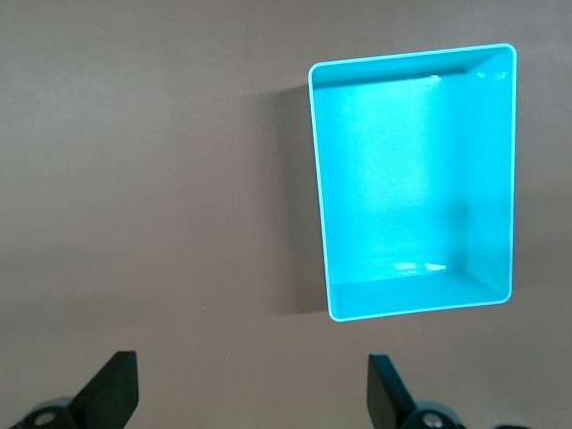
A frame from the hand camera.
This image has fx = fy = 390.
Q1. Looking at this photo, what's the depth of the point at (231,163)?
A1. 57 centimeters

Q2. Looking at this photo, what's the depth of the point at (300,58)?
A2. 54 centimeters

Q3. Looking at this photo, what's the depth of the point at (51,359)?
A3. 62 centimeters

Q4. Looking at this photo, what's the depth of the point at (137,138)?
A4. 56 centimeters

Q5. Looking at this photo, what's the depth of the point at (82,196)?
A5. 57 centimeters

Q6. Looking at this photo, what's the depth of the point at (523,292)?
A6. 62 centimeters

